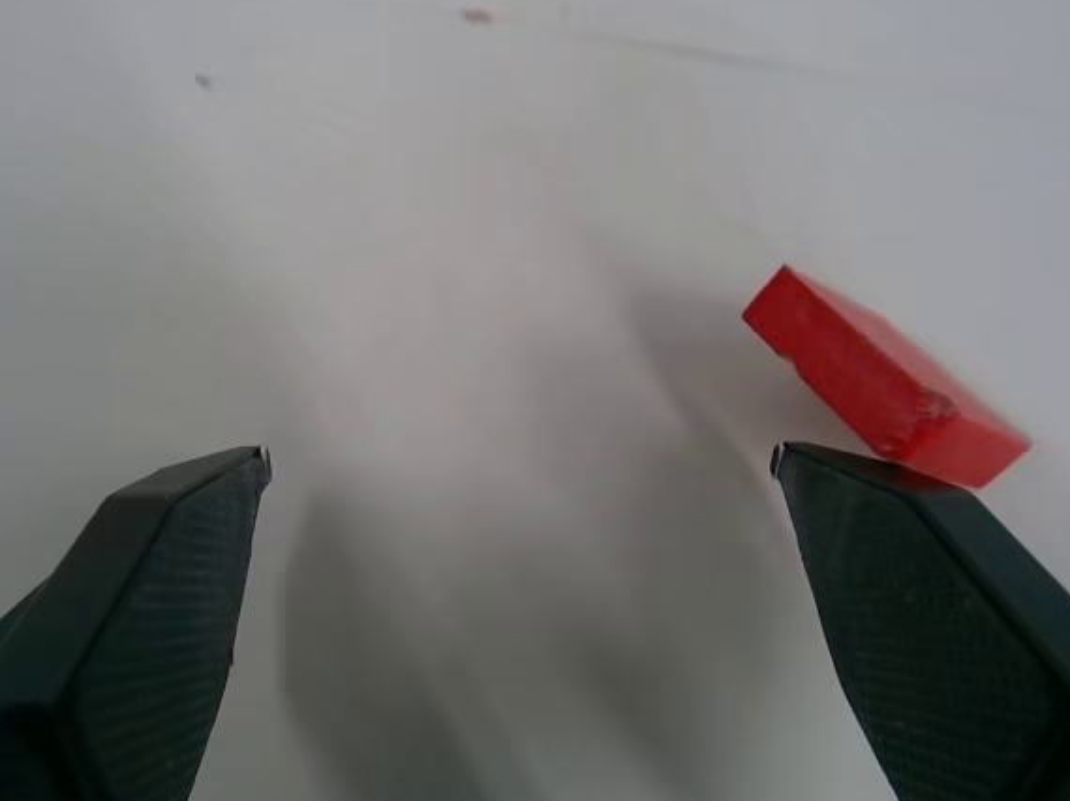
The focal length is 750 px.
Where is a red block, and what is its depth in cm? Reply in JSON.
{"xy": [881, 374], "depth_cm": 8.9}
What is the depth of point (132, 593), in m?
0.062
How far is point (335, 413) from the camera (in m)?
0.119
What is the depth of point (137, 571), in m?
0.064
